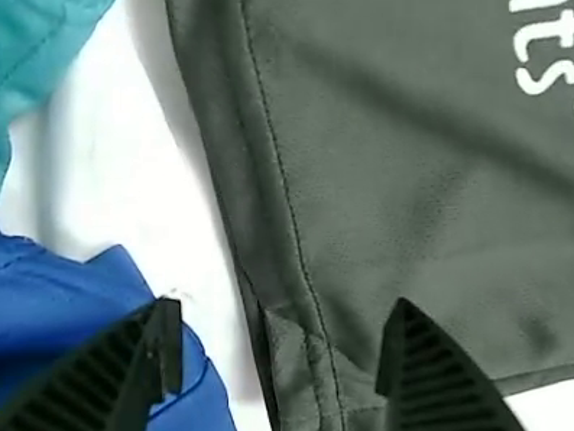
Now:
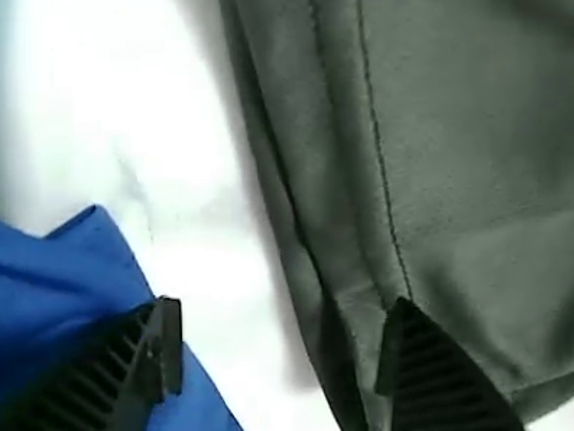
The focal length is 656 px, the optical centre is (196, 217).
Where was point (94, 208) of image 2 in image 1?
[117, 246]
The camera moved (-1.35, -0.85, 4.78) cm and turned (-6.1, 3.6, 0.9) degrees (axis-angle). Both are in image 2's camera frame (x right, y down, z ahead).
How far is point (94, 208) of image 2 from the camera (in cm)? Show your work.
Match in image 1: (117, 246)
Lens distortion: small
With the camera's turn undone = (117, 246) rotated by (6.1, -3.6, -0.9) degrees = (75, 178)
Disparity in y = 178 - 208 = -30 px
Pixels from centre = 178 - 217 = -39 px
Depth = (focal length · move down - pixels from centre · move ahead) / disparity = (656 · (-0.85) - (-39) · 4.78) / (-30) = (-557.6 - (-186.42)) / (-30) = -371.18 / (-30) = 12.4 cm
